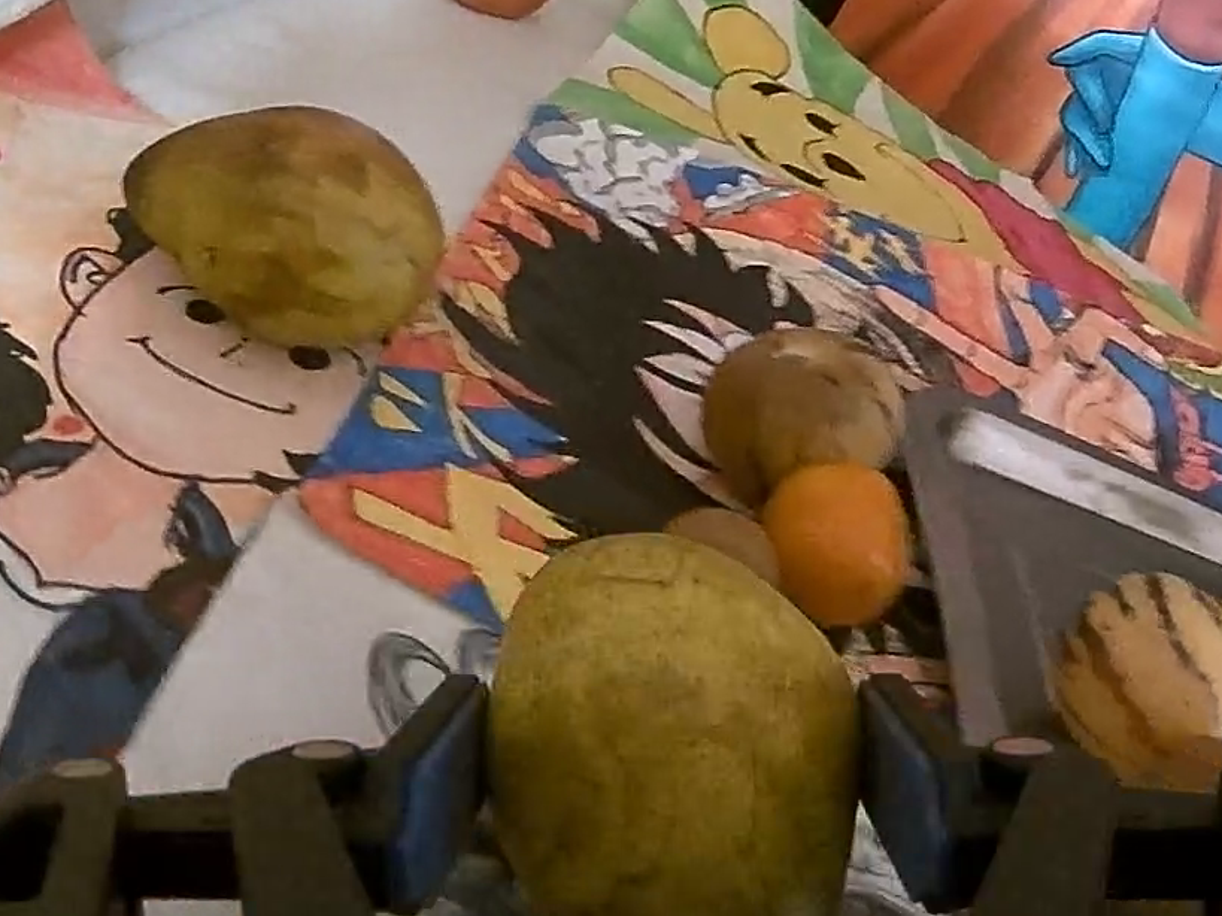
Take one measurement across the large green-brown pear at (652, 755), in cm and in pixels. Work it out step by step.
Physical size ≈ 4.4 cm
Opposite edges: (488, 755), (857, 755)
Size in pixels = 857 - 488 = 369 px
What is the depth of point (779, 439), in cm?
25.1
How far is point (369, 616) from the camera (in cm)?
18.2
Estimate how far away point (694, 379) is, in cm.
30.9
